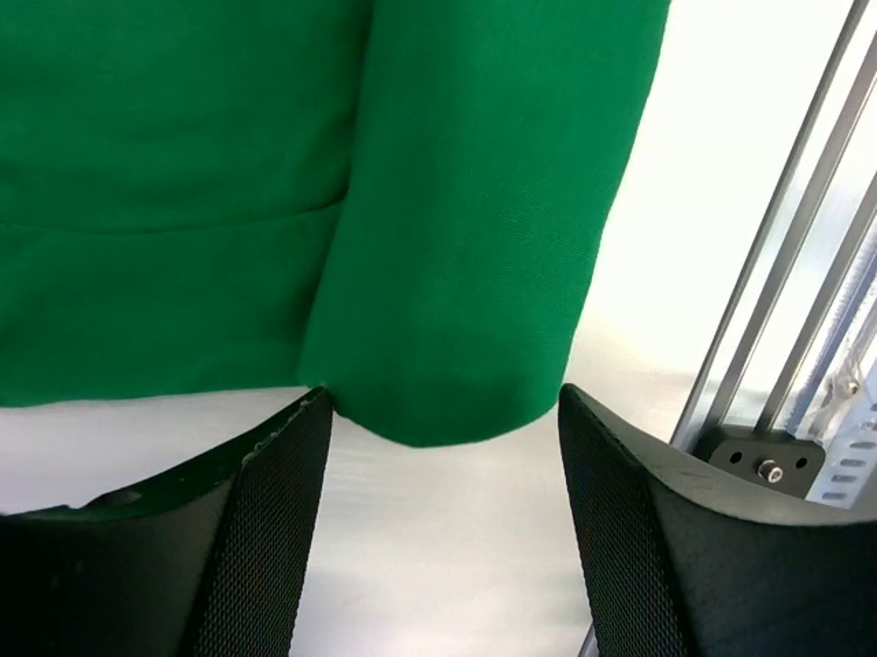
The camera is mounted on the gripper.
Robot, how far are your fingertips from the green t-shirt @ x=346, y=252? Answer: The fingertips are 48 mm from the green t-shirt @ x=346, y=252.
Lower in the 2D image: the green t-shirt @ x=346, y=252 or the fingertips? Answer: The fingertips are lower in the 2D image.
